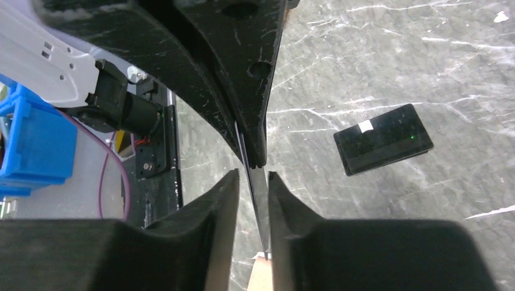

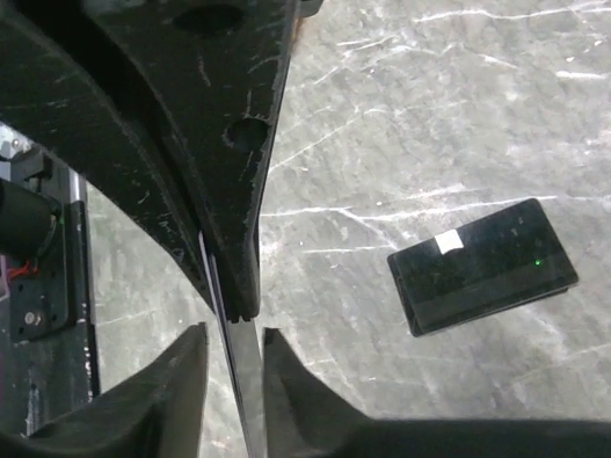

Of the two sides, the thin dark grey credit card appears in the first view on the right.
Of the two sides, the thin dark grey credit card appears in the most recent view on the right.
